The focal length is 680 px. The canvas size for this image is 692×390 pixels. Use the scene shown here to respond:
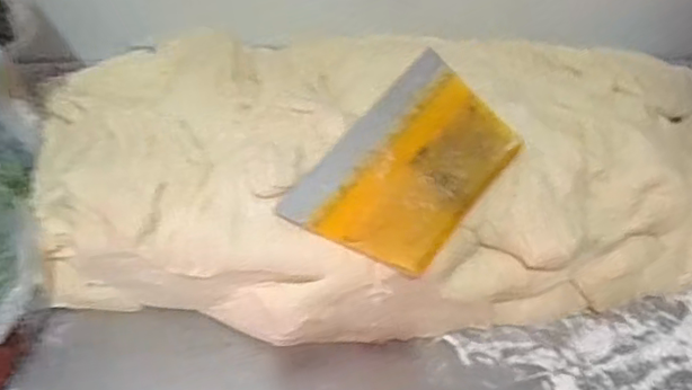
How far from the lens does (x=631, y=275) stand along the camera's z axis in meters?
0.604

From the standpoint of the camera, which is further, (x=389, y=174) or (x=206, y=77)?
(x=206, y=77)

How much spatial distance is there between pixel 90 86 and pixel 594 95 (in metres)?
0.499

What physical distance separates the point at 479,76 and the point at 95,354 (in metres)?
0.425

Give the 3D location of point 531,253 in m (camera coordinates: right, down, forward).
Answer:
(0.156, 0.049, 0.570)

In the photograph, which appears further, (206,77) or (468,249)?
(206,77)

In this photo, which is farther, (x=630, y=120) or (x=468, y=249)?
(x=630, y=120)

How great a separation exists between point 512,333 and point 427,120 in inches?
8.30

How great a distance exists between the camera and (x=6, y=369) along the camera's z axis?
58.0 centimetres

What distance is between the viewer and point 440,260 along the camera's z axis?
56.6 cm

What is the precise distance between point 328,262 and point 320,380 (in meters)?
0.113

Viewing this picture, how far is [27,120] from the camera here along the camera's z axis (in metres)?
0.664

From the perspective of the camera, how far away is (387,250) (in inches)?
21.12

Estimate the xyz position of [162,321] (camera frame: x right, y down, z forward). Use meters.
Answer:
(-0.165, 0.114, 0.622)

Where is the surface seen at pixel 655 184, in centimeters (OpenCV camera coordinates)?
(27.3, -1.0, 59.5)

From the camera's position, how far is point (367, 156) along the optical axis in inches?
22.26

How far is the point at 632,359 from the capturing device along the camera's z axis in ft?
1.983

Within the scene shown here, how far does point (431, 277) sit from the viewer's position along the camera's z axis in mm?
565

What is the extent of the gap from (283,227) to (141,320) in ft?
0.567

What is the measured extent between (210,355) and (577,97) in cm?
41.8

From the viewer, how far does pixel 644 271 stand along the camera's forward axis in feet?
1.985
